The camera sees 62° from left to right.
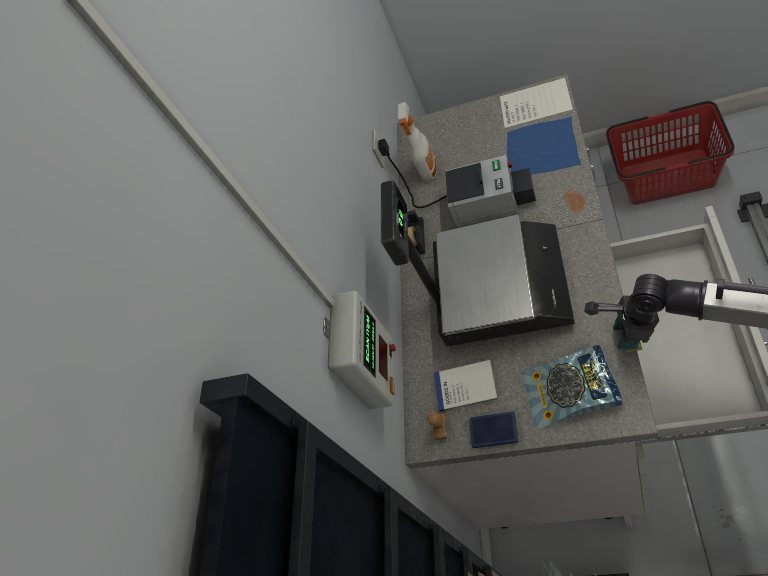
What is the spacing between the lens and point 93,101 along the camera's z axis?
741mm

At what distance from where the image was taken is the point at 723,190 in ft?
8.578

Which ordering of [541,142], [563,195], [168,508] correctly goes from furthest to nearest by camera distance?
[541,142] > [563,195] > [168,508]

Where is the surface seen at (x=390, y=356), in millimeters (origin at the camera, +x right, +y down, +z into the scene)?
(14, 152, 1419)

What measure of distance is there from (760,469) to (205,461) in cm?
193.0

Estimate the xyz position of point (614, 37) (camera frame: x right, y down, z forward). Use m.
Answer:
(0.896, -0.974, 2.488)

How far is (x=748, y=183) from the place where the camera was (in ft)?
8.500

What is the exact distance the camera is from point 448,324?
5.231 ft

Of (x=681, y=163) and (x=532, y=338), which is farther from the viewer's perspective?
(x=681, y=163)

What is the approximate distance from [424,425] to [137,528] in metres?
0.990

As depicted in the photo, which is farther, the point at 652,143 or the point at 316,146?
the point at 652,143

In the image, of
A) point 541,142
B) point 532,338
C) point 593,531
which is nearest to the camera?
point 532,338

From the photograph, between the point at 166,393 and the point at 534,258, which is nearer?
the point at 166,393

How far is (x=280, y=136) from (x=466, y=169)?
2.439 feet

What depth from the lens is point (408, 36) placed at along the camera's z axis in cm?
247.9

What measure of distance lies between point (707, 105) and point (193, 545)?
2603mm

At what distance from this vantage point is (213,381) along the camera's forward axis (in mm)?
792

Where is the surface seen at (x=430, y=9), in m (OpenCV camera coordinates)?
(0.173, -1.038, 2.384)

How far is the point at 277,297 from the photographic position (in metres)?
1.087

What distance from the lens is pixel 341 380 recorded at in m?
1.263

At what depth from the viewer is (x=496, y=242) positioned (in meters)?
1.673

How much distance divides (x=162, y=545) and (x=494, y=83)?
93.53 inches

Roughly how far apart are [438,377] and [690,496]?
41.97 inches
